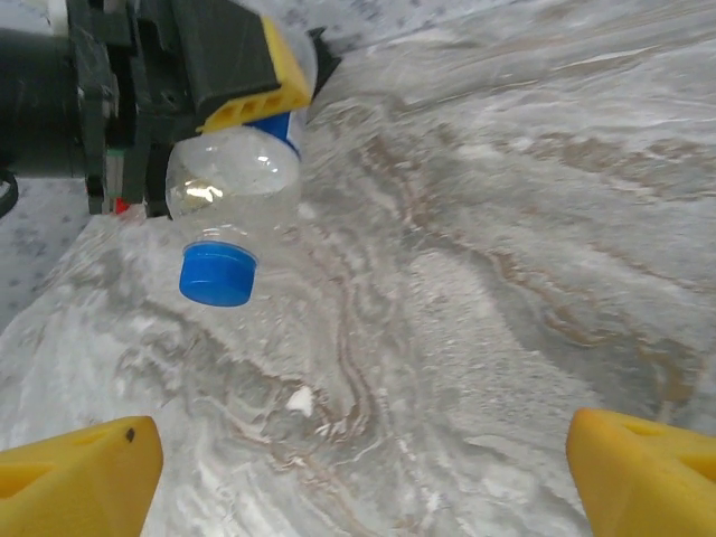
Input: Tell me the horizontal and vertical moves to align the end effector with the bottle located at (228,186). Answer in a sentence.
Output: That's 56mm left and 25mm up.
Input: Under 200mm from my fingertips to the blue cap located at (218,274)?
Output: Yep
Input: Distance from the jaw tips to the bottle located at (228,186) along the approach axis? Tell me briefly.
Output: About 113mm, forward only.
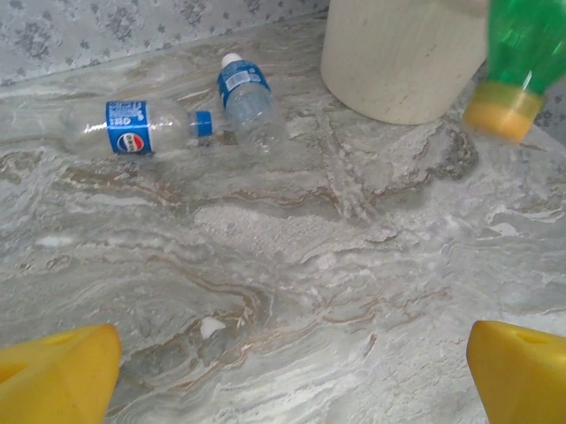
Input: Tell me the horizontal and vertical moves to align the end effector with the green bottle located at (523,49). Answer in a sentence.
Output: That's 102mm right and 72mm up.
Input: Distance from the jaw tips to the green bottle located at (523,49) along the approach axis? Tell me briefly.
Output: About 100mm, forward only.
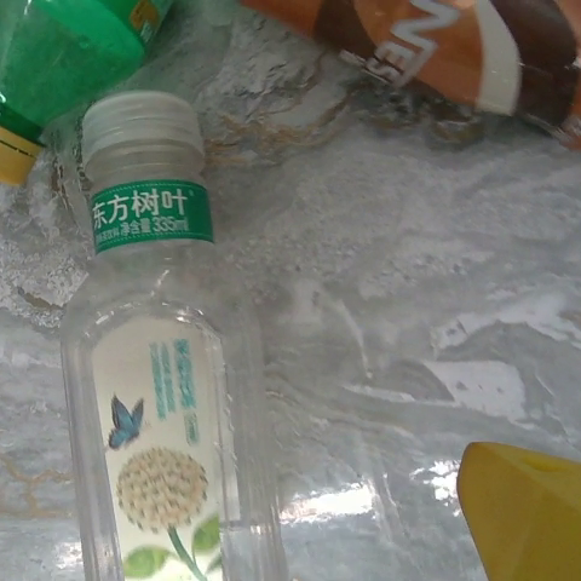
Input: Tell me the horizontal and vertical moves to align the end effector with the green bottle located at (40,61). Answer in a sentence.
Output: That's 55mm left and 74mm up.
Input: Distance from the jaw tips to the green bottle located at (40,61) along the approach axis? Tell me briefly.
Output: About 87mm, forward only.
